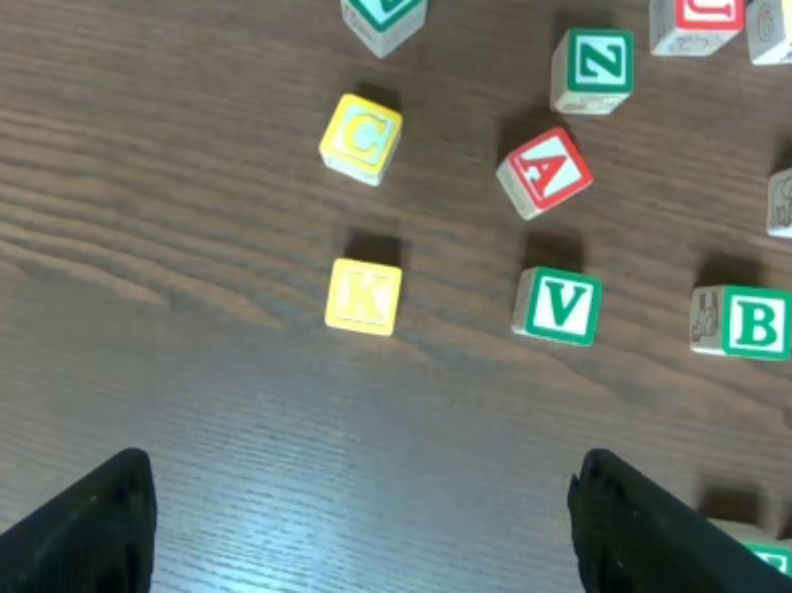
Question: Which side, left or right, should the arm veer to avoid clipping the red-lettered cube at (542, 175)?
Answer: left

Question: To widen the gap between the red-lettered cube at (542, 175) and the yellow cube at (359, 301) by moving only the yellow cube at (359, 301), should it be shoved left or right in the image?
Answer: left

